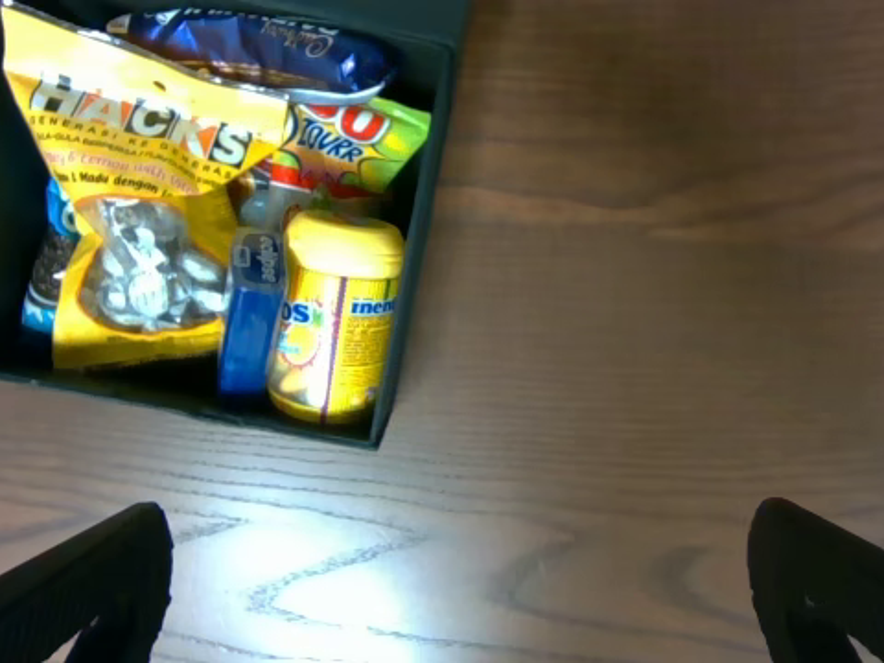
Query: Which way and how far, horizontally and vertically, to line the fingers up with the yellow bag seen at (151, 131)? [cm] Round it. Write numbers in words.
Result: left: thirteen centimetres / up: four centimetres
